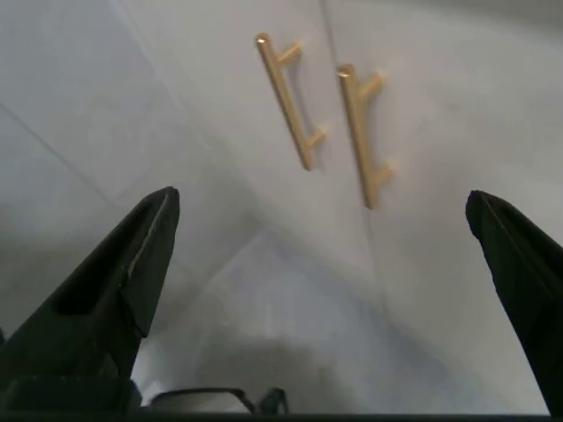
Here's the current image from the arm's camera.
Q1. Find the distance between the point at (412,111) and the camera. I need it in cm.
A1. 26

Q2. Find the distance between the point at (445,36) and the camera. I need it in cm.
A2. 19

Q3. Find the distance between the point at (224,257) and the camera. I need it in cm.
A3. 101

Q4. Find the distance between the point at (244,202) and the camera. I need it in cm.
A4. 95

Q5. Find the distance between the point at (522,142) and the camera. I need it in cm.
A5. 21

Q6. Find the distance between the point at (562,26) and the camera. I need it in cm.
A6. 15

